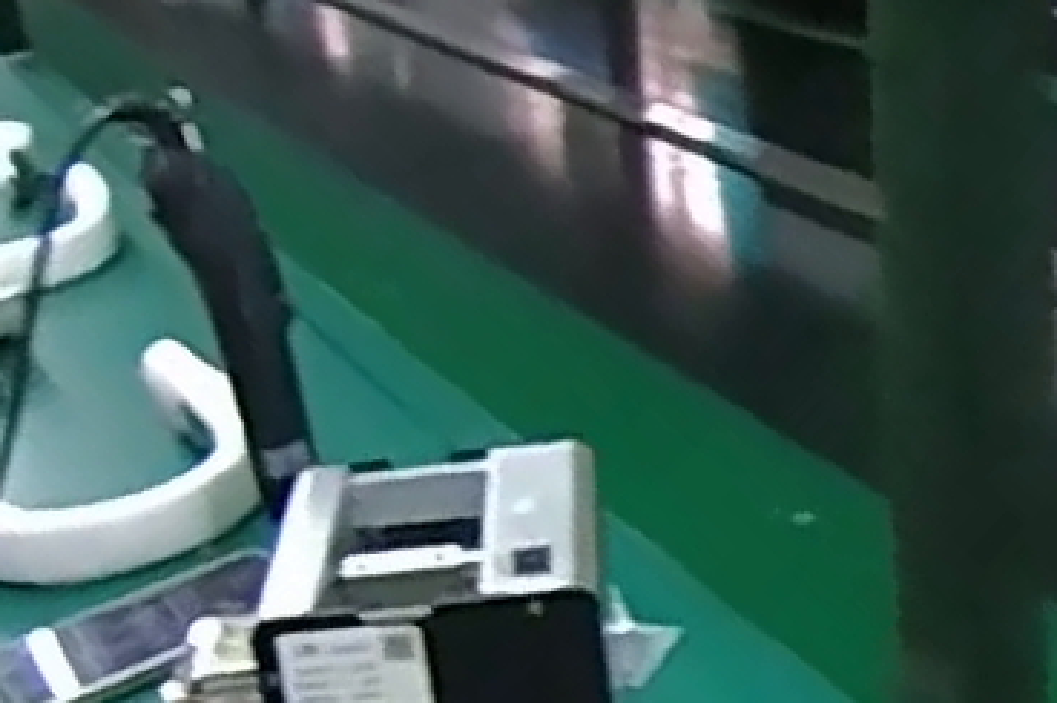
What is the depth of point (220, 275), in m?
0.775
